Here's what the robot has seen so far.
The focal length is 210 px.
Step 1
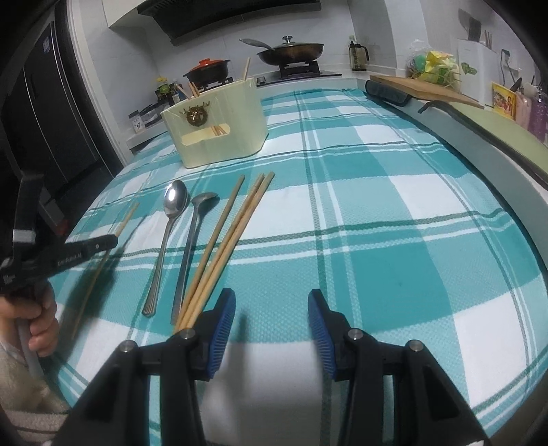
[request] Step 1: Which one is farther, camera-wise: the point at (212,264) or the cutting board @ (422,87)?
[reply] The cutting board @ (422,87)
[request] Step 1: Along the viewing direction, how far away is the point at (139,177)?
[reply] About 0.426 m
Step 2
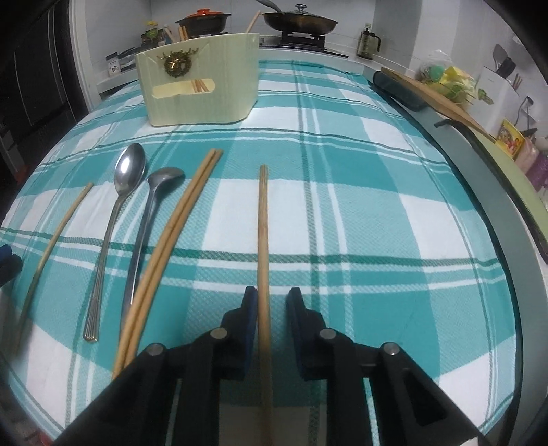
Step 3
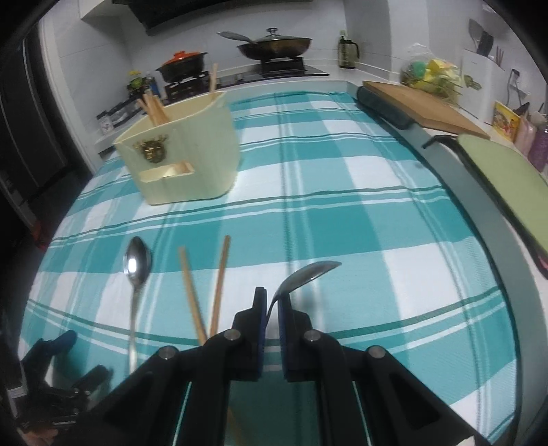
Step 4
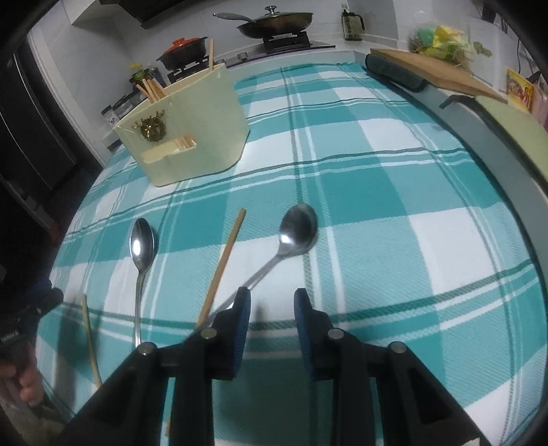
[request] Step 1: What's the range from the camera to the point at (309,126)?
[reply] About 0.369 m
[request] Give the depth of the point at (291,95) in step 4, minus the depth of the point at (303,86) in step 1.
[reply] -0.244 m
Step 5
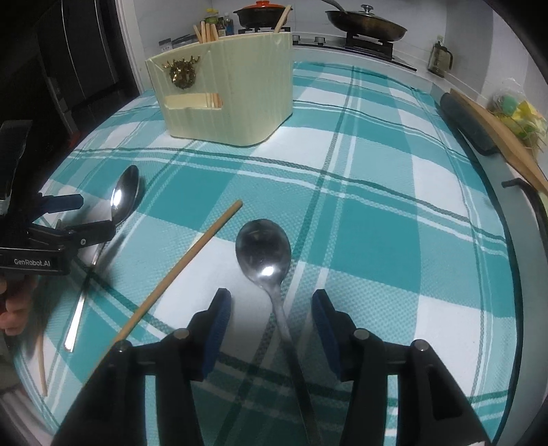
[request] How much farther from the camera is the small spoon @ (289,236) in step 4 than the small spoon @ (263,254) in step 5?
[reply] 0.038 m
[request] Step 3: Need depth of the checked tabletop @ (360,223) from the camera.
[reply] About 0.222 m
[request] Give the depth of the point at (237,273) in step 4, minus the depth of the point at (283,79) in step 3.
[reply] -0.389 m
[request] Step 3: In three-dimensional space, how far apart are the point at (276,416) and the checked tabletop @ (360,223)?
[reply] About 0.209 m
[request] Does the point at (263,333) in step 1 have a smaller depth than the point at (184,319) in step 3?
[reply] Yes
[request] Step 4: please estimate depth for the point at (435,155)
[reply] About 0.187 m
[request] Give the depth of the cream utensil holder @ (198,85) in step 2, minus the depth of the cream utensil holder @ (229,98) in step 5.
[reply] 0.028 m
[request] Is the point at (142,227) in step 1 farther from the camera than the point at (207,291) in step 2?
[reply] Yes
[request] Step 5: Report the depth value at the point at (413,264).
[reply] About 0.133 m
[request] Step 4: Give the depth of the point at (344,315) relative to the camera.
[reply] About 0.133 m
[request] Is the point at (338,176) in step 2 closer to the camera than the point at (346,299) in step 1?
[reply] No
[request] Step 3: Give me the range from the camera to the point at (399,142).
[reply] About 0.329 m
